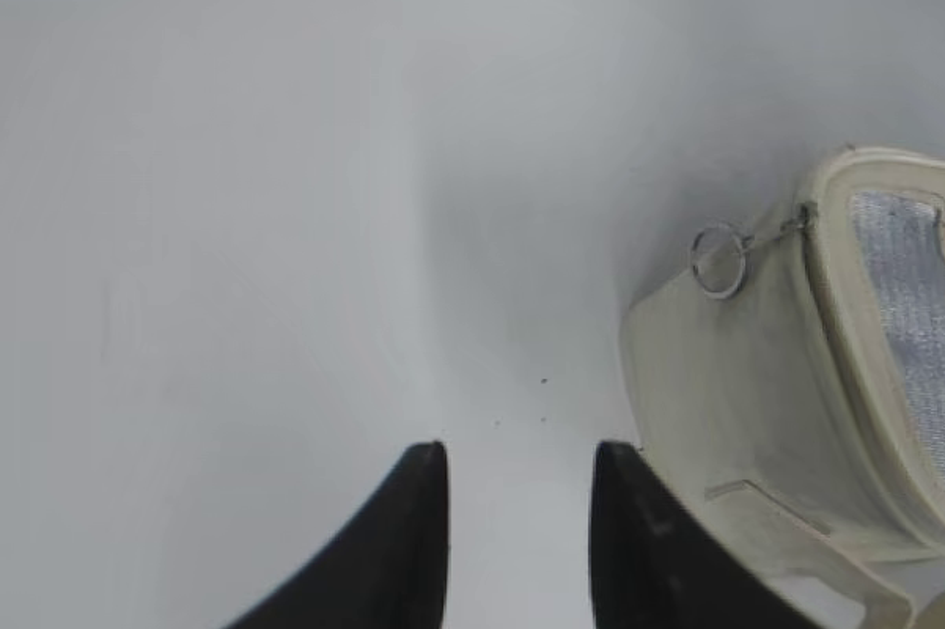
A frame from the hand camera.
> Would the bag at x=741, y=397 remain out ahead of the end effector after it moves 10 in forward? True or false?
false
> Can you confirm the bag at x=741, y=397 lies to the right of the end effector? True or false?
true
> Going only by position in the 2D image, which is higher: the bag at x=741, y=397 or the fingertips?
the bag at x=741, y=397
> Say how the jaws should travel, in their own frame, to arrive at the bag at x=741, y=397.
3.2 in right, 2.3 in down and 5.7 in forward
